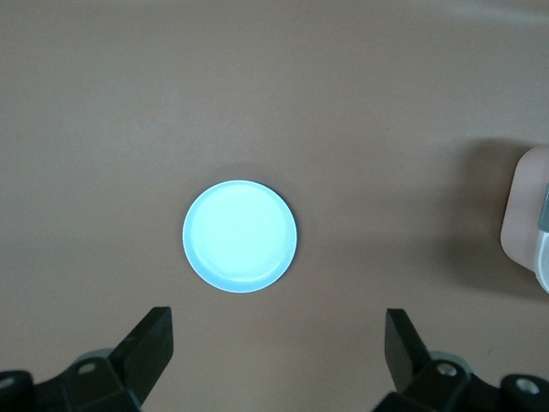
What's the sideways correction so the jaws line up with the blue plate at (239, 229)? Use a full sentence.
Answer: The sideways correction needed to align the end effector with the blue plate is 9.4 cm left.
Along the approach axis only, how far from the fingertips to the blue plate? Use a full sentence.
Answer: Counting only the direction the gripper points, the blue plate is ahead of the jaw tips by 43.5 cm.
